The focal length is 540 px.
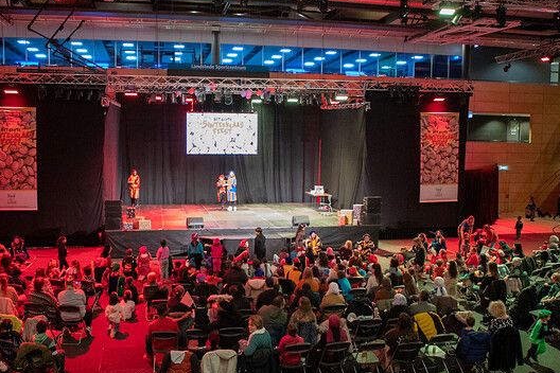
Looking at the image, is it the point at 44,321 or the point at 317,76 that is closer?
the point at 44,321

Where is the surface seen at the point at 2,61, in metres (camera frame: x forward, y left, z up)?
(19.92, 10.47, 4.71)

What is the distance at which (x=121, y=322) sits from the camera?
9857 mm

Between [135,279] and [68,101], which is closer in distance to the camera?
[135,279]

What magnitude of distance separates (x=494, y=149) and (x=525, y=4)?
12224 millimetres

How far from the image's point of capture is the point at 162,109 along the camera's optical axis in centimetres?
2241

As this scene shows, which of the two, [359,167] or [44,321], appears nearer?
[44,321]

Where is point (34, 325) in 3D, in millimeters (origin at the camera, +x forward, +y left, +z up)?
(7452, 3488, -1981)

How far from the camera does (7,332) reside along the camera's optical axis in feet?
22.5

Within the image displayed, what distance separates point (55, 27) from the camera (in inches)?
780

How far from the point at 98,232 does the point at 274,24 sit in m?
9.76

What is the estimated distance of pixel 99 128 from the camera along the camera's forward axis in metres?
17.3

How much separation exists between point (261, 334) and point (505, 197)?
71.1ft

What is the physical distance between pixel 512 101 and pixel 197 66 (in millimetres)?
15576

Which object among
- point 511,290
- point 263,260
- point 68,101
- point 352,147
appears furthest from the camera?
point 352,147

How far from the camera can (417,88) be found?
1857cm

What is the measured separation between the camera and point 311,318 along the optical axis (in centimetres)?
746

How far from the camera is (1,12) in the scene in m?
17.5

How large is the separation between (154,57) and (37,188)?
7044 mm

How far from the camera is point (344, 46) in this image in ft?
73.7

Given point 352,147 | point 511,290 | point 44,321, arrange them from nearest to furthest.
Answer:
1. point 44,321
2. point 511,290
3. point 352,147

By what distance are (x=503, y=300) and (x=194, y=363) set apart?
249 inches

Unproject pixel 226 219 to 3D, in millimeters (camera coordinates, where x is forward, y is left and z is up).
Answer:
(18104, 1817, -1132)
